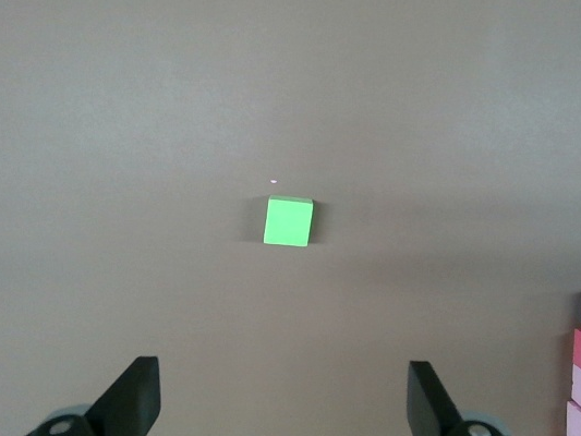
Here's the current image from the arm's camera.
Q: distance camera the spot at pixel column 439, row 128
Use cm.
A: roughly 60.2 centimeters
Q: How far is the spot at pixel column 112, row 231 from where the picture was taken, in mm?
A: roughly 632 millimeters
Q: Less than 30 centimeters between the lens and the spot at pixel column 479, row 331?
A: no
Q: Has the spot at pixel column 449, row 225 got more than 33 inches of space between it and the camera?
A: no
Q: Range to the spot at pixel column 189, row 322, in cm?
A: roughly 64.9 centimeters
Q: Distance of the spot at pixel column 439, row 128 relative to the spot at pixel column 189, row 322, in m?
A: roughly 0.472 meters
